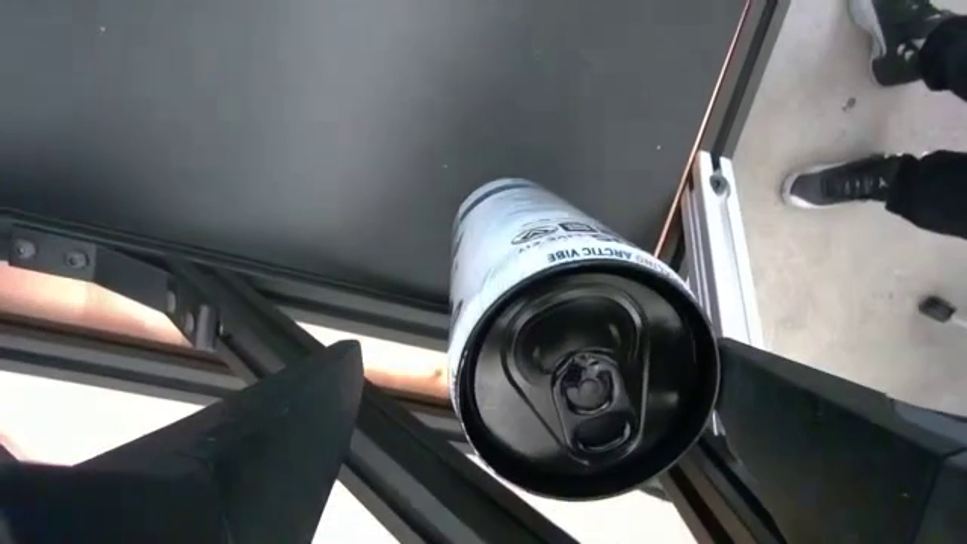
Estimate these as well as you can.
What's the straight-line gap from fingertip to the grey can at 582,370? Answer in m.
0.013 m
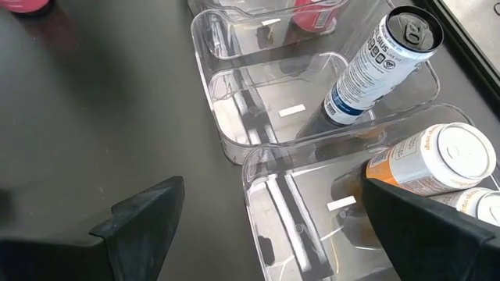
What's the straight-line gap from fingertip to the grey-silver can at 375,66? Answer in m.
0.207 m
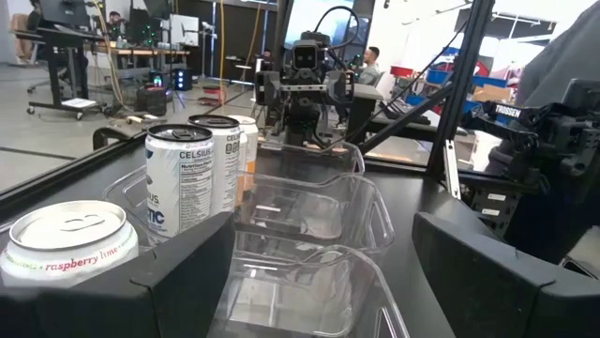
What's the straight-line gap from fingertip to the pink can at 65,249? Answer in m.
0.141 m
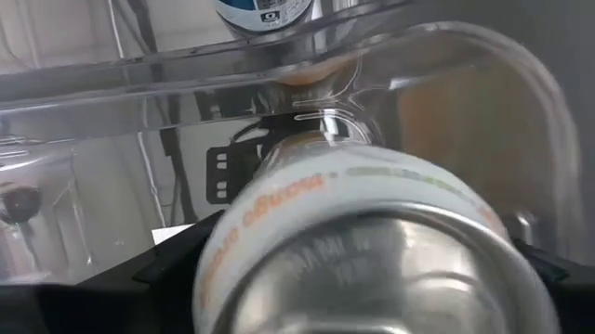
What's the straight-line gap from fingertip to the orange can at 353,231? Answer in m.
0.053 m
